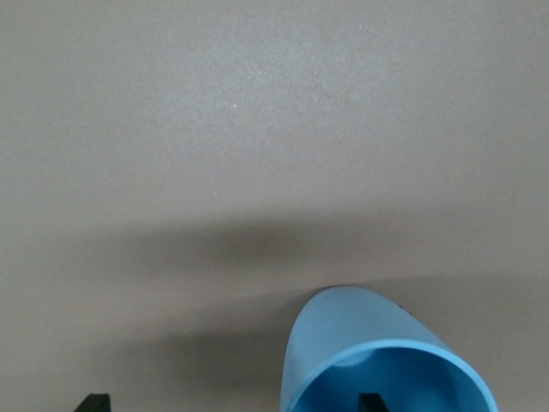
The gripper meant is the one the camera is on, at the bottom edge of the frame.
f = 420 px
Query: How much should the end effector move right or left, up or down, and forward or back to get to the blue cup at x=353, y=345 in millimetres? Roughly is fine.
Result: 44 to the right, then 26 up, then 7 back
